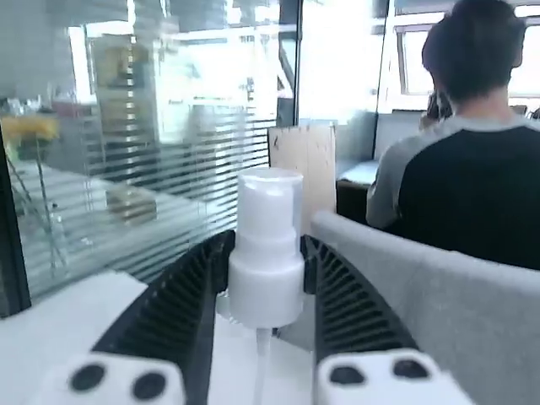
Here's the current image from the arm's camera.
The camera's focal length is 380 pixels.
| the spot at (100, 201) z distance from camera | 86.1 centimeters. |
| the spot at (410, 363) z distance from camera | 7.9 centimeters. |
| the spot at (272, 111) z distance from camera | 141.6 centimeters. |
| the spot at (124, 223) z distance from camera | 92.2 centimeters. |
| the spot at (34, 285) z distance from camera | 76.0 centimeters. |
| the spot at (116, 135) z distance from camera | 87.1 centimeters. |
